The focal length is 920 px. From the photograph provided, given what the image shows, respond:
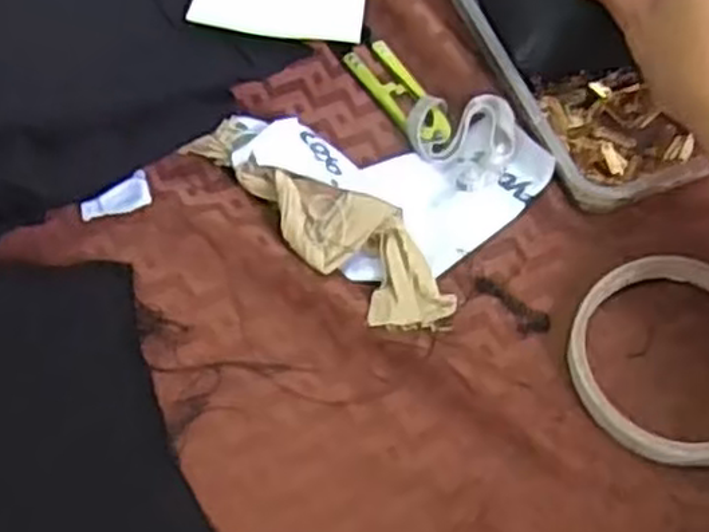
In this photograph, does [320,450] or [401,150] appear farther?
[401,150]

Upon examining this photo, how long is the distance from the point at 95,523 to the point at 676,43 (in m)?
0.279

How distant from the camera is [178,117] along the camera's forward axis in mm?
390

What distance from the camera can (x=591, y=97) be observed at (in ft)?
1.398

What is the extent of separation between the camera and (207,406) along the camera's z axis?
0.365 meters

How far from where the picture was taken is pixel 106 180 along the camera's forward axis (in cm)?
38.5

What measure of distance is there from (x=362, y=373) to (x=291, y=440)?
0.038 metres

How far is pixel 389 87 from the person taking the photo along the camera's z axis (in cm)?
42.8

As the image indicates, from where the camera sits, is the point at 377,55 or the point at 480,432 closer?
the point at 480,432

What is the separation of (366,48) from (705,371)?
21.5cm

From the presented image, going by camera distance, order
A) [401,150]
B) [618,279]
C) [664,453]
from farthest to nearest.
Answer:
[401,150], [618,279], [664,453]

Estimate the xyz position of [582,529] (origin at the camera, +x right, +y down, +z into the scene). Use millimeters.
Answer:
(82, 95, 331)

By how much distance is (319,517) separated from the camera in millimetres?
342

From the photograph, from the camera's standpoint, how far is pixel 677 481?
1.120 ft

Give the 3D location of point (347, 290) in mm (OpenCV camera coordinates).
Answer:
(-3, 10, 380)

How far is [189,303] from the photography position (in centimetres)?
38.4

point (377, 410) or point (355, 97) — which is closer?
point (377, 410)

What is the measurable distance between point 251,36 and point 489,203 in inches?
5.05

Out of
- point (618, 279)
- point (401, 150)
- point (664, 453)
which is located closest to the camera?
point (664, 453)

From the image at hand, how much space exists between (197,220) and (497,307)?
5.19 inches

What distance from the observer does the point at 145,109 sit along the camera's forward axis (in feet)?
1.252

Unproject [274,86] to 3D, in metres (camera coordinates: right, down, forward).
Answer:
(-0.038, -0.085, 0.437)

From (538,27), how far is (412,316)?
0.162 metres
